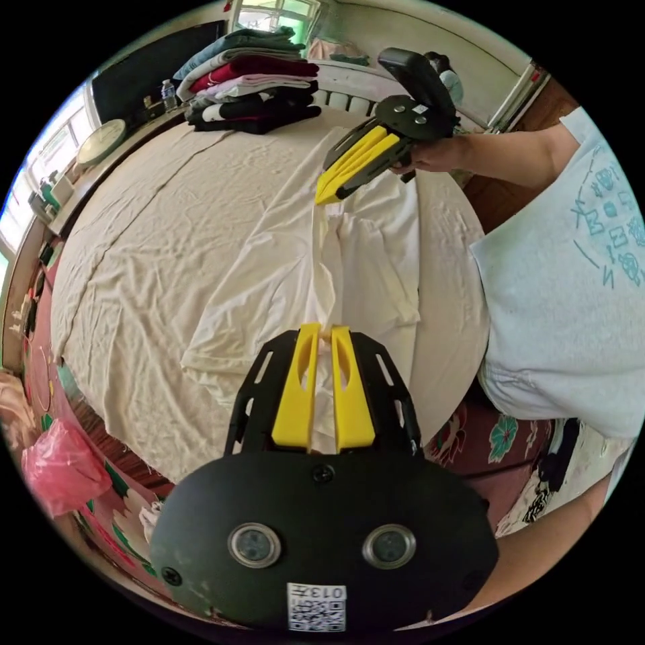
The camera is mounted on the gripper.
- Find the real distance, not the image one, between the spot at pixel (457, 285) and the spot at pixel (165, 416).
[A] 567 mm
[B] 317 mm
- [A]
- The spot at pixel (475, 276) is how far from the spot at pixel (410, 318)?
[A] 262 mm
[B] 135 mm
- [A]
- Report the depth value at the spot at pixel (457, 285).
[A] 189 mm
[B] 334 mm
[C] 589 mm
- [B]
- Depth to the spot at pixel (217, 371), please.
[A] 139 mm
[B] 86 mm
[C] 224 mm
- [C]
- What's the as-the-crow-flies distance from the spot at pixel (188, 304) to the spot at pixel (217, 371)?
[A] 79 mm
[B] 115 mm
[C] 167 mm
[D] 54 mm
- [B]
